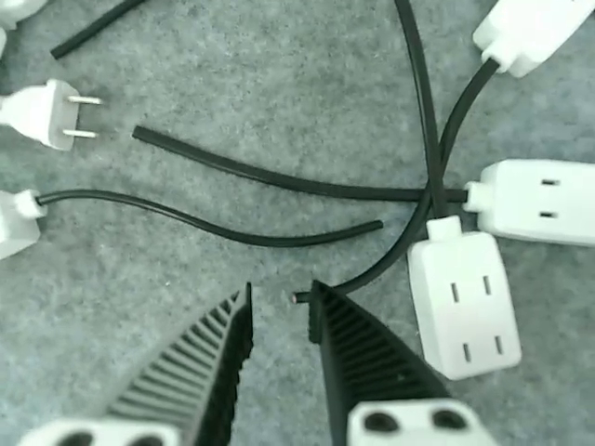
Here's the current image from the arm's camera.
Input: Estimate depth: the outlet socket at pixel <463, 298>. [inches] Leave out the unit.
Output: 5.8
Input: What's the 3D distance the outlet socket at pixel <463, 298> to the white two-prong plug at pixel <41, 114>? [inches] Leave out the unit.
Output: 6.5
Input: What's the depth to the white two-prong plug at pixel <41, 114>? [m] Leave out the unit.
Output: 0.153
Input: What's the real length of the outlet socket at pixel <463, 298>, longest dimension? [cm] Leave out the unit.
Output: 5.6
